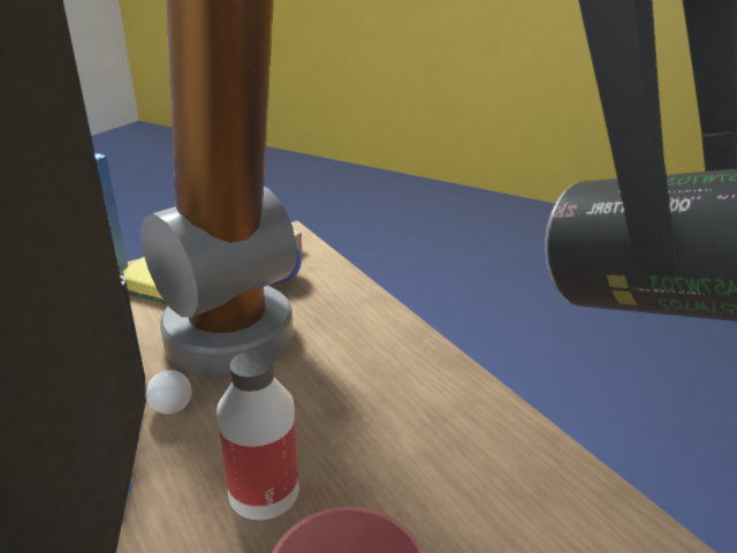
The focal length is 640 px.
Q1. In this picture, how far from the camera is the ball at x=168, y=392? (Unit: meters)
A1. approximately 0.567 meters

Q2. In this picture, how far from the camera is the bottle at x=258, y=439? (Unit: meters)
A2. approximately 0.448 meters

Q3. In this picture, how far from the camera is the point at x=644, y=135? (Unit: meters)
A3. approximately 0.246 meters

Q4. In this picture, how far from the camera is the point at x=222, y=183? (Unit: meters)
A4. approximately 0.551 meters

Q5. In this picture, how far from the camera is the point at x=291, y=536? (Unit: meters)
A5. approximately 0.378 meters

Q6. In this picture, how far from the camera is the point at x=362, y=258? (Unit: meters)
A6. approximately 2.575 meters

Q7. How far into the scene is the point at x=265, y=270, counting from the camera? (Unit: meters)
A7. approximately 0.626 meters

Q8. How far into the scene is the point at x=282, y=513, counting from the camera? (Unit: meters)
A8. approximately 0.494 meters

